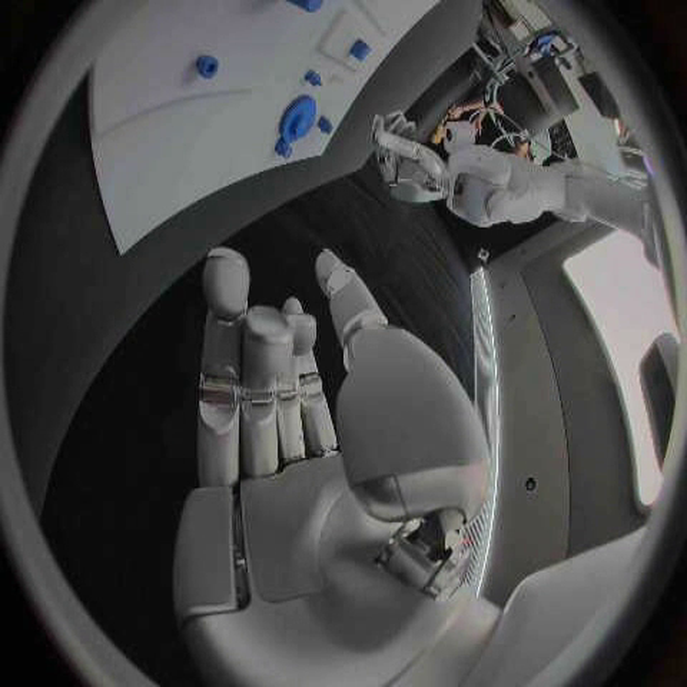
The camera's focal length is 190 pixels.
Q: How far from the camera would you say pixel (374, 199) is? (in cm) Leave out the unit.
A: 128.3
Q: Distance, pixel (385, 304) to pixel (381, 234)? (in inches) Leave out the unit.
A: 18.0
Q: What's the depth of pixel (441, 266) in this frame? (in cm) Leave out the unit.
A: 169.0
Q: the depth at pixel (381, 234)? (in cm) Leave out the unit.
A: 119.3
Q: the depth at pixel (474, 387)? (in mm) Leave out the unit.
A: 1360
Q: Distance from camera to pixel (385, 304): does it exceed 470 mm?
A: yes
